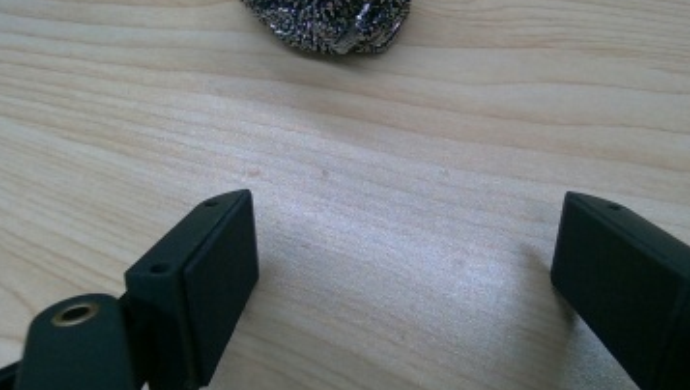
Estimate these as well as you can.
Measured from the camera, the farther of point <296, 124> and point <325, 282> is point <296, 124>.
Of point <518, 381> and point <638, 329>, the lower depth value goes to point <638, 329>.
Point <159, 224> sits 0.115 meters from the camera.
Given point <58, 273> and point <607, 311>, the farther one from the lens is point <58, 273>.
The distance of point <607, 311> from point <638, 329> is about 0.007 meters.
